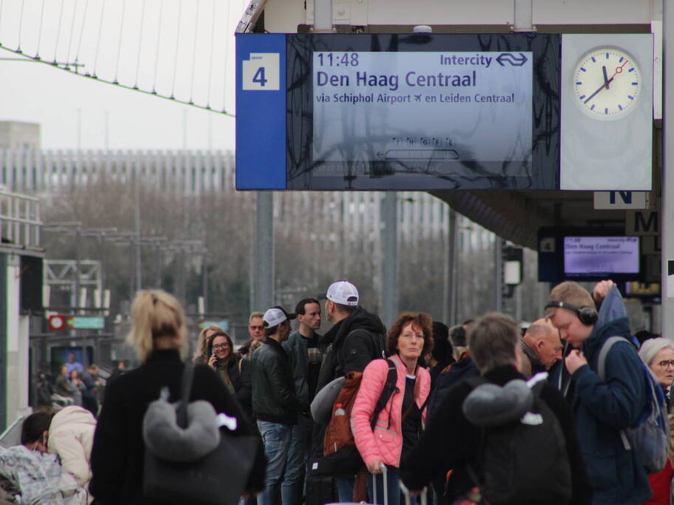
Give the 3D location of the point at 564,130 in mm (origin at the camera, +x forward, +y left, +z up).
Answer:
(19164, -1815, 976)

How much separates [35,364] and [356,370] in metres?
58.9

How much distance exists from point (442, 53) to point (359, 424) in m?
4.69

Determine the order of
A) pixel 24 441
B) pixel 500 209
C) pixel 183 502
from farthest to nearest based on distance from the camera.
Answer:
pixel 500 209 → pixel 24 441 → pixel 183 502

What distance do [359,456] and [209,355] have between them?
692 cm

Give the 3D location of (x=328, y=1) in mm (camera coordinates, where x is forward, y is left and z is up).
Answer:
(19657, 73, 2061)

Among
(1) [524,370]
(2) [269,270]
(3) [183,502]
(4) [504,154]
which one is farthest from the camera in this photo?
(2) [269,270]

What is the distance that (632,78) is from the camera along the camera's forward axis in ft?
62.9

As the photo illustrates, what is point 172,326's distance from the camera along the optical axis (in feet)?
30.7

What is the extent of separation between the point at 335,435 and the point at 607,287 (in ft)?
14.2

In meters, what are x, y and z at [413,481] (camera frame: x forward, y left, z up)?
(9.67, -0.31, -0.92)

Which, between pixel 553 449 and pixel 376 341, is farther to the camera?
pixel 376 341

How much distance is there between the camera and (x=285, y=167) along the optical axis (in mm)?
19096

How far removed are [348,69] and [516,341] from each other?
9846 mm

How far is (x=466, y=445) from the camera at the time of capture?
30.6 feet

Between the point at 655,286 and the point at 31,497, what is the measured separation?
46.1 m

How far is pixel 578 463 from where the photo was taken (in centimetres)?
933

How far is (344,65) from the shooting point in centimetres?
1911

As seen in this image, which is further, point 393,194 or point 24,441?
point 393,194

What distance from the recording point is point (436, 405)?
14.3 metres

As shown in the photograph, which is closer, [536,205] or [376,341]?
[376,341]

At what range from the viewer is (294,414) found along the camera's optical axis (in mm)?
19549

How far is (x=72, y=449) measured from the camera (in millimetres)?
14515
